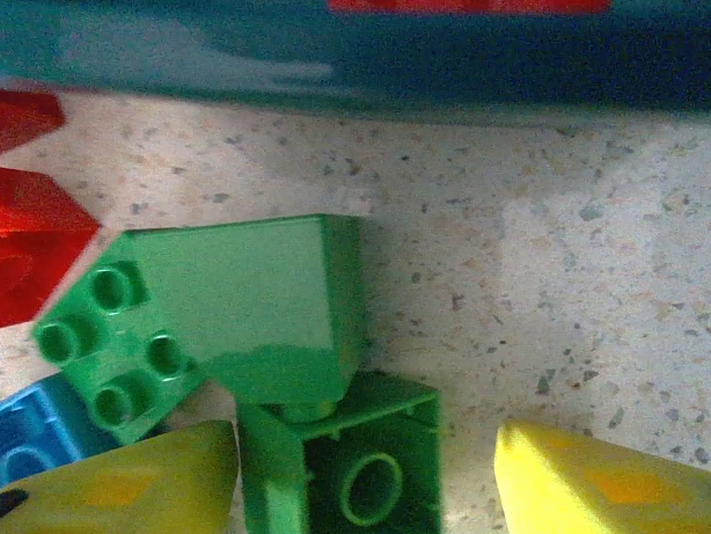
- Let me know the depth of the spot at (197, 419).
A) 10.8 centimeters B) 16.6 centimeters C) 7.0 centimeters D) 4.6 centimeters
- A
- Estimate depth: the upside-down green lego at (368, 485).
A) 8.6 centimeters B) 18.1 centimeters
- A
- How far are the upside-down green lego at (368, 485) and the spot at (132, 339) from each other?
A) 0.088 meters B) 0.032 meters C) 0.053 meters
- C
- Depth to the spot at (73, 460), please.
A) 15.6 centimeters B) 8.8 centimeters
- B
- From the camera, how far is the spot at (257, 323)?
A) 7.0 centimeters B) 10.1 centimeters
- A
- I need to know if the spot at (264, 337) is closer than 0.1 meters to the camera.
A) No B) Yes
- B
